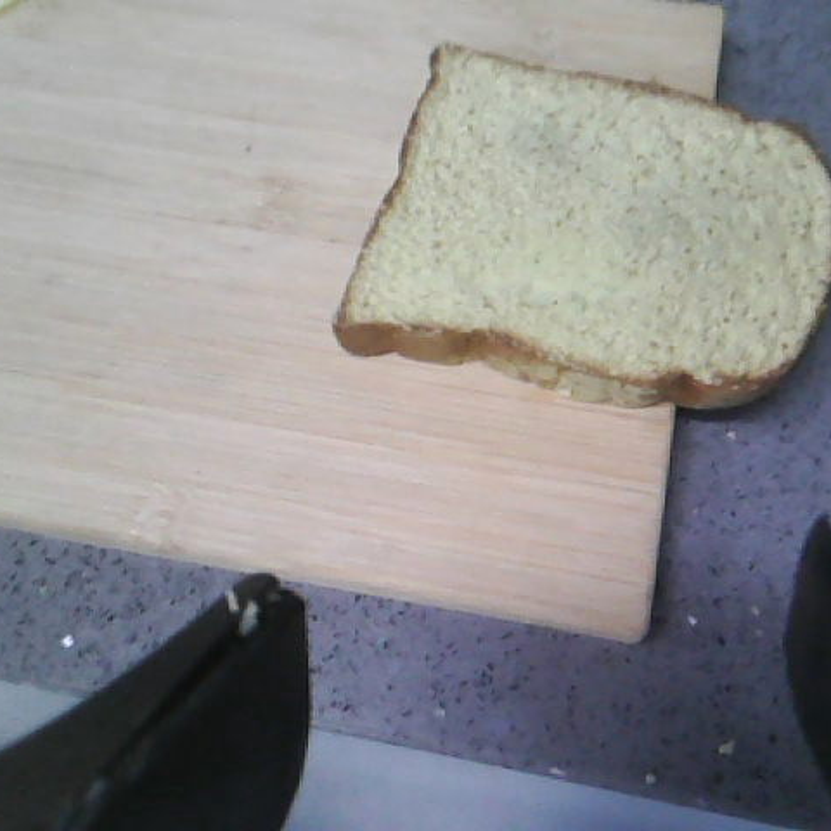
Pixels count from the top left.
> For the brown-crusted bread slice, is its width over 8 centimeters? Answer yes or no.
yes
